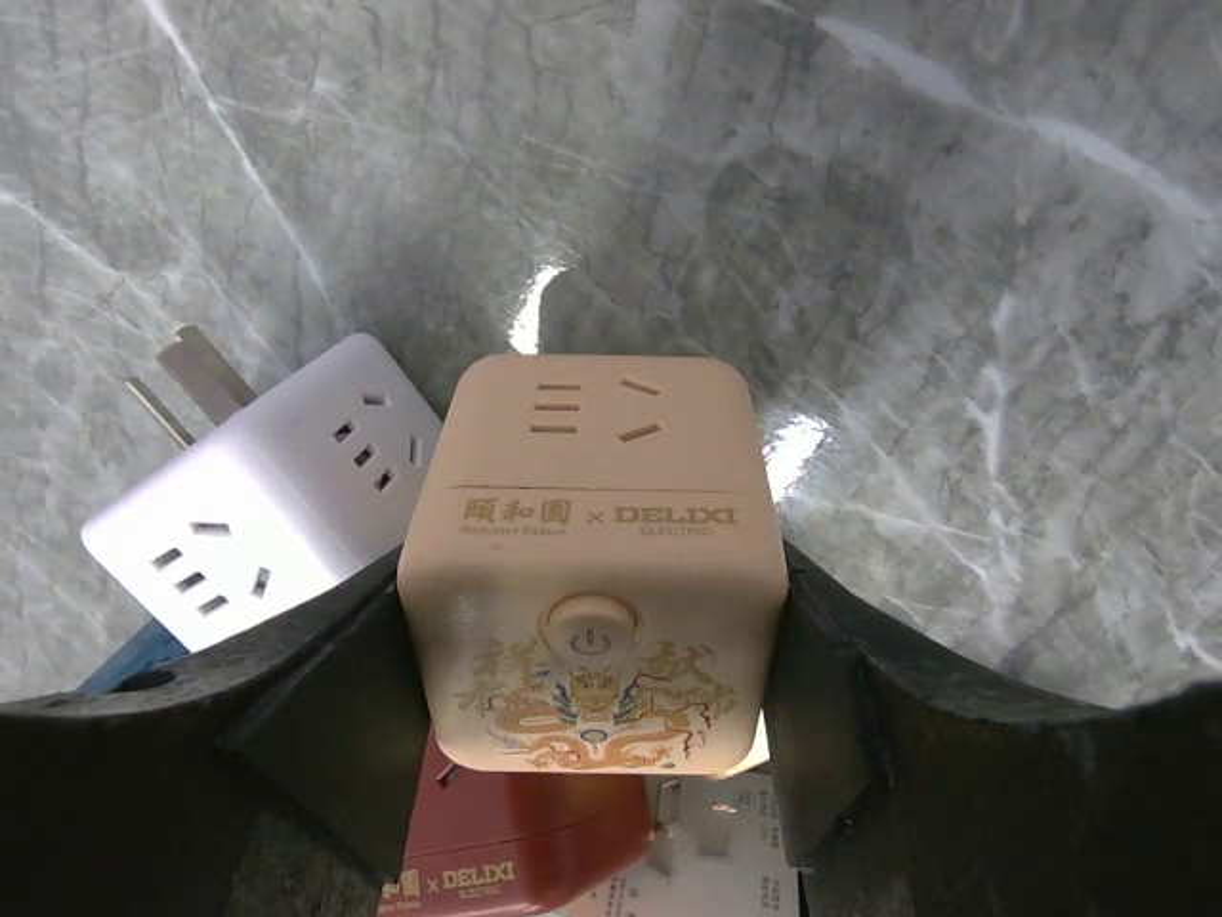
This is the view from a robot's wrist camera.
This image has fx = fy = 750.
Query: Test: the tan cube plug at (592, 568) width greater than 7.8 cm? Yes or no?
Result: no
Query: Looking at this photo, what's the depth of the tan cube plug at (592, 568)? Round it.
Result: roughly 10 cm
